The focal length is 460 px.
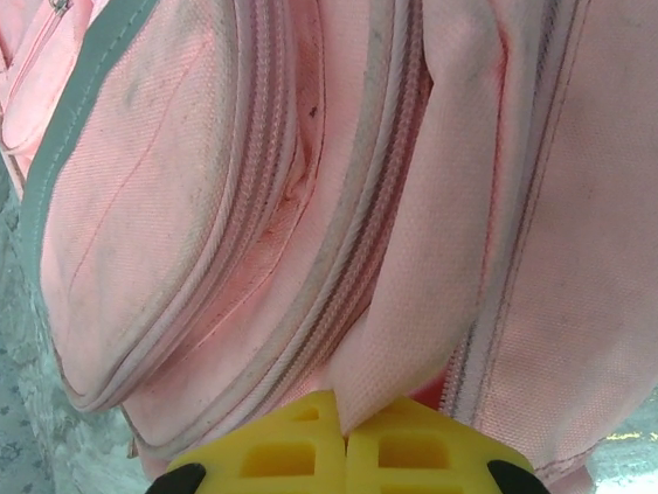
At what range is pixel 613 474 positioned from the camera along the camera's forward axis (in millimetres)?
163

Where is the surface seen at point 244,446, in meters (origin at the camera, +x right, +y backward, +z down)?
(-0.013, -0.071, 0.031)

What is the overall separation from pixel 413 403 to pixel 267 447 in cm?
2.7

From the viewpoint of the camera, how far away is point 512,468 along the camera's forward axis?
6.1 centimetres

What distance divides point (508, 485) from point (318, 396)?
38mm

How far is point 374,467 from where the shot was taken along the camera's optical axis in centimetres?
6.3

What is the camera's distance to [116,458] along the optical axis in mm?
458

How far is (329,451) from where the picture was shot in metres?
0.068

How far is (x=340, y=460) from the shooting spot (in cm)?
6.6

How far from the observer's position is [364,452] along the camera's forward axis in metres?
0.067

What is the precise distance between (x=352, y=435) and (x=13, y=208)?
2.051 ft

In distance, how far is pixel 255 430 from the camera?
75 millimetres

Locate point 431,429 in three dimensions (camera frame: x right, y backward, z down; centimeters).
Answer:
(1.6, -7.3, 2.9)

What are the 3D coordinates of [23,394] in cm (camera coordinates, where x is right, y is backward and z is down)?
(-41.9, -63.5, 20.2)

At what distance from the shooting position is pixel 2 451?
25.83 inches

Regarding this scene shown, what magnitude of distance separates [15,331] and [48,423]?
0.133 meters
